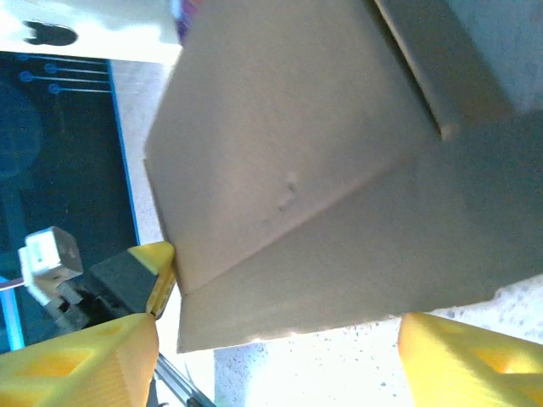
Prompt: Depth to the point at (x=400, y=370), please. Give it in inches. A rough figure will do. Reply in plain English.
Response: Seen from the camera, the point at (x=400, y=370) lies at a depth of 7 inches.

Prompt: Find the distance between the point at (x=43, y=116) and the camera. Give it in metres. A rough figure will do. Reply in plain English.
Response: The distance between the lens and the point at (x=43, y=116) is 0.59 metres.

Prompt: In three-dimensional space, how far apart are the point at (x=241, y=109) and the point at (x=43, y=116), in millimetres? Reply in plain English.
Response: The distance from the point at (x=241, y=109) to the point at (x=43, y=116) is 564 millimetres.

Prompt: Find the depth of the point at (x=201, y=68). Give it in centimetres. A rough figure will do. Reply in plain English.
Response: The range from the camera to the point at (x=201, y=68) is 22 centimetres.

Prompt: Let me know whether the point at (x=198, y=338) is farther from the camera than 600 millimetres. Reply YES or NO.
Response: NO

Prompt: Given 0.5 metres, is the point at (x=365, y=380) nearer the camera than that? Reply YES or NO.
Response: YES

